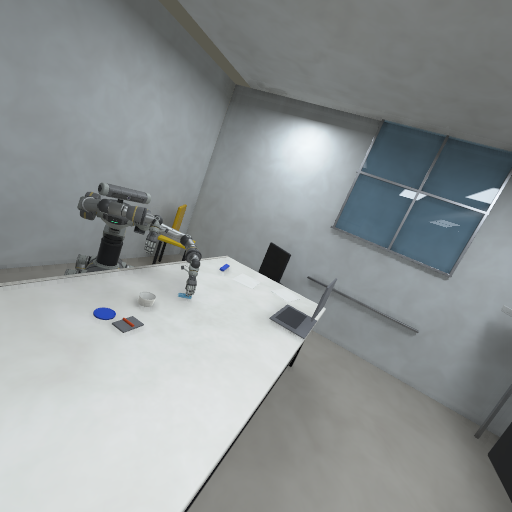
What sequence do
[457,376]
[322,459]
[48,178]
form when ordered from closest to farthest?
[322,459] → [48,178] → [457,376]

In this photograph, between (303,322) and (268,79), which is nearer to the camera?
(303,322)

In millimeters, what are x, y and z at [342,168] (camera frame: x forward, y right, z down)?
(3744, 1197, -1211)

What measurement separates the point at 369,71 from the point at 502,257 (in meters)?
2.54

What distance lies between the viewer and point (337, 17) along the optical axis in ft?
6.69

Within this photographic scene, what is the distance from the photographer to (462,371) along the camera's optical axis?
3325mm

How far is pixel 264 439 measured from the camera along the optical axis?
6.398ft

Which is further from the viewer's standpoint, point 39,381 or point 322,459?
point 322,459

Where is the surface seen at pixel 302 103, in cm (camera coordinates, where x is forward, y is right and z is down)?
(391.1, 67.2, -220.4)

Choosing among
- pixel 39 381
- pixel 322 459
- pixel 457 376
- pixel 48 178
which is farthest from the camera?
pixel 457 376

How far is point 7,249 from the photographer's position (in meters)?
2.60

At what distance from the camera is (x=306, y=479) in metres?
1.78

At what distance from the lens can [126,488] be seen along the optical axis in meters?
0.74

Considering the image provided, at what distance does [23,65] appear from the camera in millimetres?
2148

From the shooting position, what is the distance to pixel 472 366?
10.762ft

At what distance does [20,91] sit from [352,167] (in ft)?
11.68

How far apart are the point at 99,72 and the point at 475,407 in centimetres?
557.7

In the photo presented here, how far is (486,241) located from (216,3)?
3776 mm

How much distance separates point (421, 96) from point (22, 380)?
3528 millimetres

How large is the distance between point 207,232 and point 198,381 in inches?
145.01

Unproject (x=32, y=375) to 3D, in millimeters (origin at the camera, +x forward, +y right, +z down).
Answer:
(941, -777, 415)

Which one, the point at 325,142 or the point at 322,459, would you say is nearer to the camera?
the point at 322,459

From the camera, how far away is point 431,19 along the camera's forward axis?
1733mm
